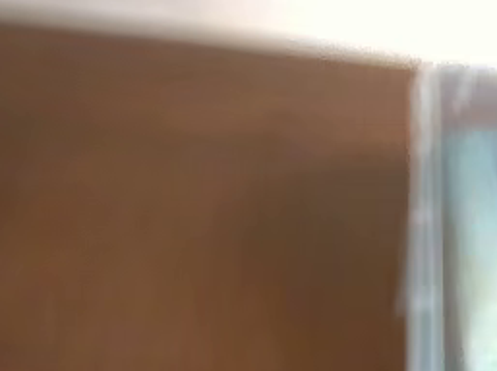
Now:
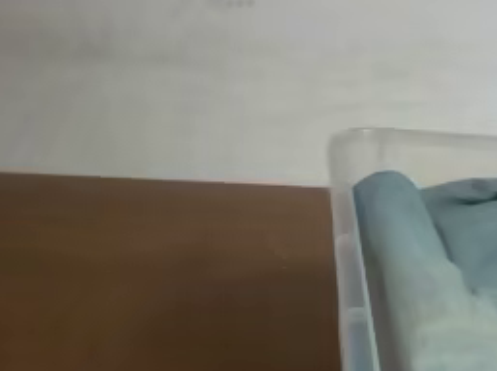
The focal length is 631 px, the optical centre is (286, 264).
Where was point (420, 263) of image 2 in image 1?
[485, 244]
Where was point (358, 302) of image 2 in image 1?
[429, 282]
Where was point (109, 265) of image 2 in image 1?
[194, 142]
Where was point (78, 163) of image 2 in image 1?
[159, 16]
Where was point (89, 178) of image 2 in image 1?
[170, 33]
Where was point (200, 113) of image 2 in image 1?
out of view
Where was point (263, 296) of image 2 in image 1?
[336, 187]
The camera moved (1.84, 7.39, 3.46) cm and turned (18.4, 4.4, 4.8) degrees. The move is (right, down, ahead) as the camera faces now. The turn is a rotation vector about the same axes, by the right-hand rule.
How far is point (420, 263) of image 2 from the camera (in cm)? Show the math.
Same point in image 1: (485, 244)
Lens distortion: small
With the camera's turn undone = (485, 244) rotated by (-18.4, -4.4, -4.8) degrees = (445, 435)
Disparity in y = 435 - 263 = 172 px
Pixels from centre = 435 - 264 = 171 px
Depth = (focal length × move down - pixels from centre × move ahead) / disparity = (631 × 7.39 - 171 × 3.46) / 172 = (4663.09 - 591.66) / 172 = 4071.43 / 172 = 23.7 cm
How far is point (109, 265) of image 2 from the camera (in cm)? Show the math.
Same point in image 1: (194, 142)
Lens distortion: small
With the camera's turn undone = (194, 142) rotated by (-18.4, -4.4, -4.8) degrees = (143, 356)
Disparity in y = 356 - 265 = 91 px
Pixels from centre = 356 - 264 = 92 px
Depth = (focal length × move down - pixels from centre × move ahead) / disparity = (631 × 7.39 - 92 × 3.46) / 91 = (4663.09 - 318.32) / 91 = 4344.77 / 91 = 47.7 cm
